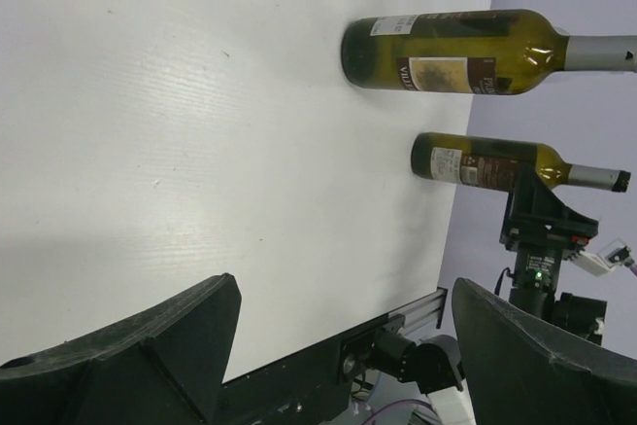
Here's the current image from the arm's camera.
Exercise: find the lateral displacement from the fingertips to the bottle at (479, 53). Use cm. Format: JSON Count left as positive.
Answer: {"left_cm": -11.2}
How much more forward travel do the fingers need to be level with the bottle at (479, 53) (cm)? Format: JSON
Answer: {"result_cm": 28.8}
